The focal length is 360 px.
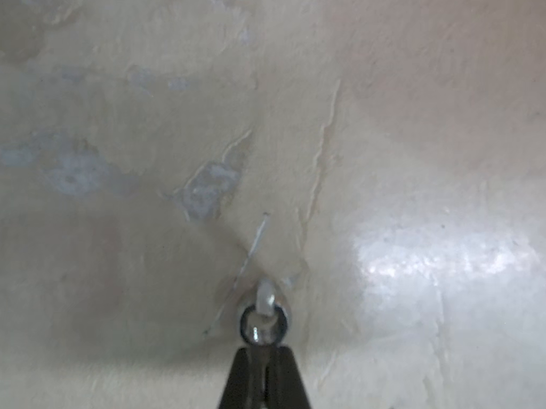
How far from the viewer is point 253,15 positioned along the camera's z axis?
87 mm

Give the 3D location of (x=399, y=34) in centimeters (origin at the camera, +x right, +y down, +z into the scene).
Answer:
(3.2, -4.1, 8.7)

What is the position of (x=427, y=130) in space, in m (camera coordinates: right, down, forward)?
(0.041, -0.019, 0.094)

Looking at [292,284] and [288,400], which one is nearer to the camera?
[288,400]

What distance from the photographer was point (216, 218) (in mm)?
102

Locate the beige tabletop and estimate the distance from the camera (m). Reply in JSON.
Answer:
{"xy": [491, 72], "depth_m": 0.090}

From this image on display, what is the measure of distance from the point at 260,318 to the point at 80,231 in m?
0.06

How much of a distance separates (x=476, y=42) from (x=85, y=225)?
0.377 ft

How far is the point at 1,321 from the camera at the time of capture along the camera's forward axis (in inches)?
4.39

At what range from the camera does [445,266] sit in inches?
4.12

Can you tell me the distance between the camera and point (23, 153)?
0.319 feet

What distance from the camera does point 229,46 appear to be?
0.09m

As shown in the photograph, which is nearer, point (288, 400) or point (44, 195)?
point (288, 400)

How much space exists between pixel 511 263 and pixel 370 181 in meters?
0.05

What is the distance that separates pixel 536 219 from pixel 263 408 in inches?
3.35

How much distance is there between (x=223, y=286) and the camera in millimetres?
107

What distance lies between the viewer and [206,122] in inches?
3.71
